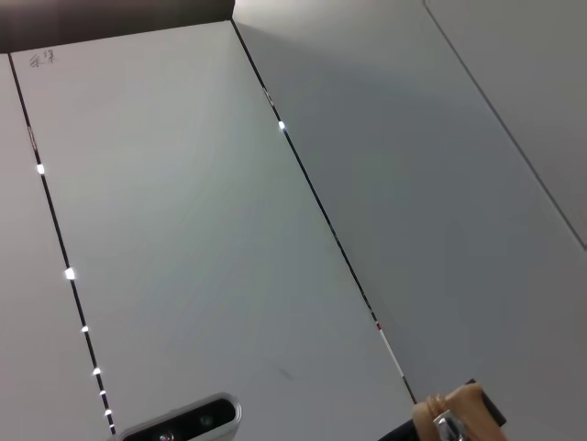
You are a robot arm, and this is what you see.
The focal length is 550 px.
Euclidean distance point (556, 177) to point (394, 347) (cm):
41.4
measured depth of point (16, 90) (cm):
92.6
Euclidean distance point (551, 46) to point (448, 45) (cm):
13.1
greater camera distance (point (9, 19), point (556, 177)):
point (9, 19)
point (551, 46) depth (cm):
49.9
point (448, 45) depth (cm):
60.8
sensor-to-point (394, 347) distance (cm):
85.3
point (381, 148) depth (cm):
76.1
